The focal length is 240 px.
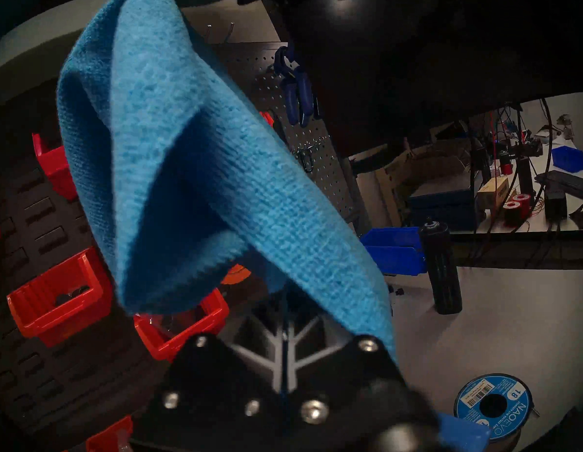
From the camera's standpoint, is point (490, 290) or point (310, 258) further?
point (490, 290)

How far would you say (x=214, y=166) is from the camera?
8.7 centimetres

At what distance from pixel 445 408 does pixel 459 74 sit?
517 mm

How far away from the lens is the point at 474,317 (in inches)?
17.17

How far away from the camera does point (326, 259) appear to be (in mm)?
90

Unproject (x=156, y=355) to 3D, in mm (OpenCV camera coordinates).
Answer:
(-152, 146, 240)

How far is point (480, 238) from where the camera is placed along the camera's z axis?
688 millimetres

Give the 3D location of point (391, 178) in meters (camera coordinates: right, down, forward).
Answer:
(0.402, -0.193, 0.942)

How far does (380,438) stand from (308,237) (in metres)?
0.06

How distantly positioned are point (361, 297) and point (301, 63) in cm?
47.9

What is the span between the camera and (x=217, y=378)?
6.2 cm

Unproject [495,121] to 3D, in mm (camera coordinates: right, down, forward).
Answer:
(1242, -640, 1236)

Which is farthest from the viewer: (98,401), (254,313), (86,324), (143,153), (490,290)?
(490,290)

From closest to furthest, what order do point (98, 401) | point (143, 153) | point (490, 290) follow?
point (143, 153) → point (98, 401) → point (490, 290)

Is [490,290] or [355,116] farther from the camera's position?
[490,290]

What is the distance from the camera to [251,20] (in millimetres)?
652

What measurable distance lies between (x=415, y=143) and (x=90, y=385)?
69.8cm

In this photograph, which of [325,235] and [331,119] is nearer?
[325,235]

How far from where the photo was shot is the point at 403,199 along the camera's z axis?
3.216 feet

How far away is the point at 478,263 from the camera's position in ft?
1.99

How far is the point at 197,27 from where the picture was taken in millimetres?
552

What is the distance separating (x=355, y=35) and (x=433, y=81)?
5.95 inches

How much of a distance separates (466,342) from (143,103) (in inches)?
22.04
